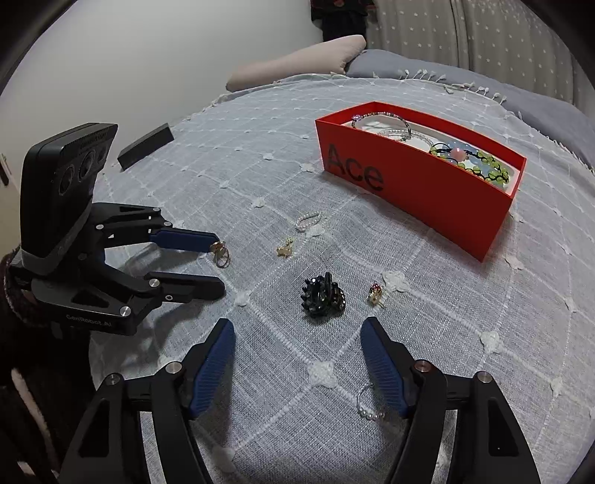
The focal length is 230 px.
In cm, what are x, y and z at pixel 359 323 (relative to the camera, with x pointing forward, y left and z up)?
(11.9, -3.3, -3.3)

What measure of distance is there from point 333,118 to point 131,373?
0.919 feet

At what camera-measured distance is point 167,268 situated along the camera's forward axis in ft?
0.586

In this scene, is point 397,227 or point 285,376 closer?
point 285,376

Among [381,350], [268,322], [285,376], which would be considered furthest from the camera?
[268,322]

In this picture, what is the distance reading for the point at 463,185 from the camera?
4.20 inches

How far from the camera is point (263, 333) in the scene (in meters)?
0.126

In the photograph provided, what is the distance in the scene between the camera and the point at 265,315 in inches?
5.26

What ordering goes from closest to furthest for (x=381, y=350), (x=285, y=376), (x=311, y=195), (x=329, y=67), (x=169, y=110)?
(x=381, y=350)
(x=285, y=376)
(x=311, y=195)
(x=329, y=67)
(x=169, y=110)

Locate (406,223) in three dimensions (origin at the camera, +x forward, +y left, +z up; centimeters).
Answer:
(15.9, -8.2, 3.0)

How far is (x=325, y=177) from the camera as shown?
0.217 m

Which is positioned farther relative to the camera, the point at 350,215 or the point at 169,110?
the point at 169,110

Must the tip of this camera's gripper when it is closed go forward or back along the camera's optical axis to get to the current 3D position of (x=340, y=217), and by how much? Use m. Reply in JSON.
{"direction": "forward", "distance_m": 0.044}

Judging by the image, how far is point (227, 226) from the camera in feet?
0.641

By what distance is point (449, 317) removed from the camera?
0.107 metres

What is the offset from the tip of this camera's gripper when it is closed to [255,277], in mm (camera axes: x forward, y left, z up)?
(24, 30, 27)

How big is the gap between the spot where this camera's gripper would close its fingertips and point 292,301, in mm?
16

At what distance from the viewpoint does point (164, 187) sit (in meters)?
0.299

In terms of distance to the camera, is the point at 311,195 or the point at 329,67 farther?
the point at 329,67

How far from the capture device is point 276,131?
33.1 centimetres

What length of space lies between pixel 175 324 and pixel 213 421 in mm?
73

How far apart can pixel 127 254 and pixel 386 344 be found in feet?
0.858

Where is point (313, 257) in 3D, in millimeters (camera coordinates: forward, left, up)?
(154, -10, 3)

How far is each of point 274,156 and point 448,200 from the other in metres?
0.215

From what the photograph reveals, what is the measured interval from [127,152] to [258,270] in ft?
2.125

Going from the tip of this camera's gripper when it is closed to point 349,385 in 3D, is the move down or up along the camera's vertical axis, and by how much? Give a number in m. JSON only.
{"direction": "down", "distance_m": 0.023}
